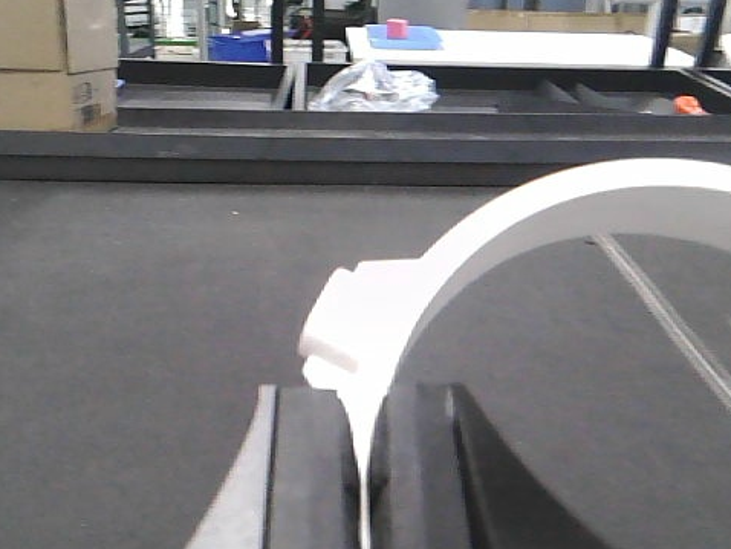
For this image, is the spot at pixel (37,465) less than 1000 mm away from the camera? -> yes
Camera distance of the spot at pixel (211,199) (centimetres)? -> approx. 108.0 cm
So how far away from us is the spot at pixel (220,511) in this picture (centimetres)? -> approx. 9.0 cm
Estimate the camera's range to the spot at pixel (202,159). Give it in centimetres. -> approx. 111.5 cm
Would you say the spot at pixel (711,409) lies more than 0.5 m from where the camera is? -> yes
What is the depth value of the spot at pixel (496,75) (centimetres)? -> approx. 207.6 cm
